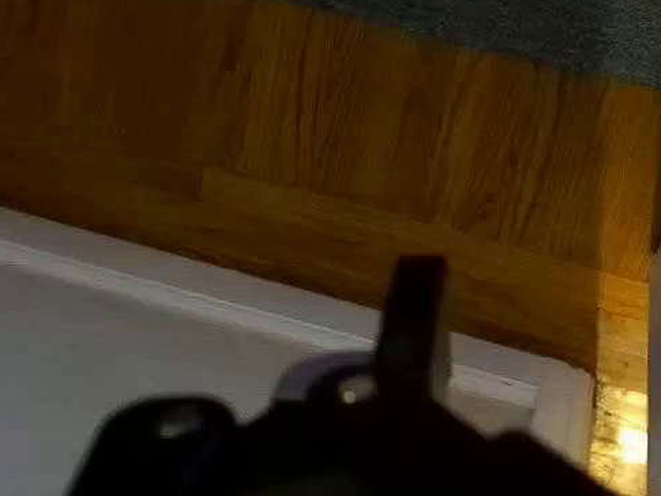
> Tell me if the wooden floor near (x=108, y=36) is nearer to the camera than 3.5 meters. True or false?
True.
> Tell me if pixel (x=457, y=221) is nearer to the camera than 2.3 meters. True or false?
True.
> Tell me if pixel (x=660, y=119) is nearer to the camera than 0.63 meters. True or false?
False.
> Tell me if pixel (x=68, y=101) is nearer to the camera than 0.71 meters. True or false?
False.
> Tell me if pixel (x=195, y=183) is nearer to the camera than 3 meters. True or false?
True.
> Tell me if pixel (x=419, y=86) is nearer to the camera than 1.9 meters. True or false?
True.
